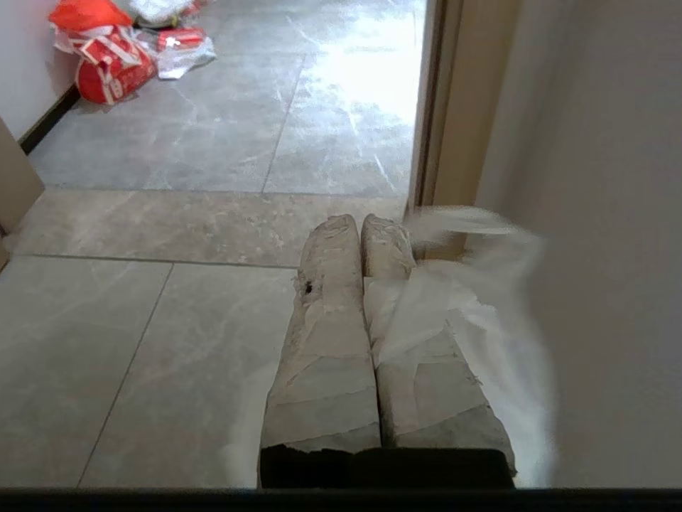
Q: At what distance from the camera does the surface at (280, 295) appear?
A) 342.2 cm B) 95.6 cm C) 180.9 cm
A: B) 95.6 cm
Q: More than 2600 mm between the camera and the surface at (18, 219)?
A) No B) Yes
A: A) No
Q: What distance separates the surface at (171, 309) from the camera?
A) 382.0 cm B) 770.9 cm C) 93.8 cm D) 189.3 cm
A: C) 93.8 cm
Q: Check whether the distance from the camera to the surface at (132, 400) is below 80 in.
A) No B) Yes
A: B) Yes
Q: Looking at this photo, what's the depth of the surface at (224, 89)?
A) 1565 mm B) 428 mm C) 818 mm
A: A) 1565 mm
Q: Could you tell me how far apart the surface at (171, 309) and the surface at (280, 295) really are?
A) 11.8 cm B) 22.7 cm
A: B) 22.7 cm
